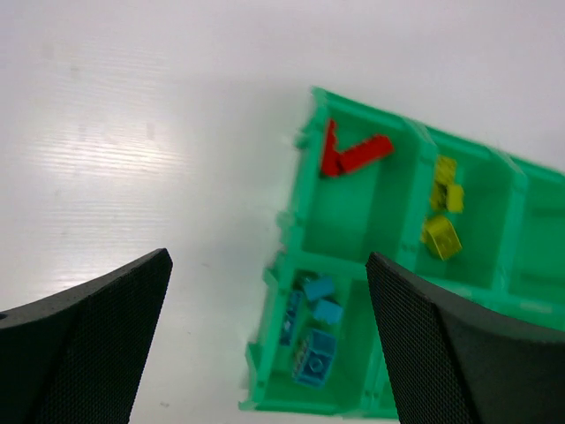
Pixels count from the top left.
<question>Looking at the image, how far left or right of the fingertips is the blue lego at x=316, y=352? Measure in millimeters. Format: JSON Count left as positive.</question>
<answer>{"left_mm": -43}</answer>
